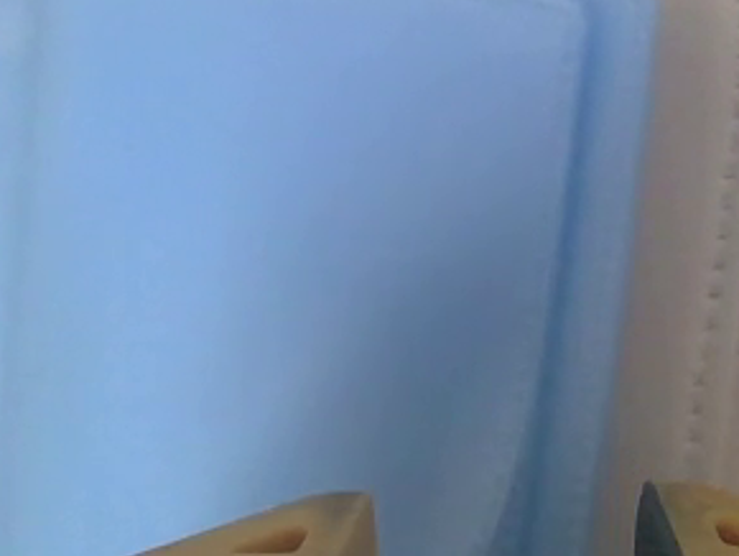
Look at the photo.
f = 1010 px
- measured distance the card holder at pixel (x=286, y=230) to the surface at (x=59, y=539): 4.5 centimetres
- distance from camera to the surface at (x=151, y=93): 10.7 centimetres
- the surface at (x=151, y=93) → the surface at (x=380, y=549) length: 5.4 centimetres
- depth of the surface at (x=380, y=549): 11.1 centimetres
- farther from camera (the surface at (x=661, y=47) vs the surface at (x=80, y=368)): The surface at (x=80, y=368)
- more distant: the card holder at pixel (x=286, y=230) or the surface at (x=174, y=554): The card holder at pixel (x=286, y=230)
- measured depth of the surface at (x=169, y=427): 11.4 centimetres
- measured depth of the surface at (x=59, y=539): 12.1 centimetres
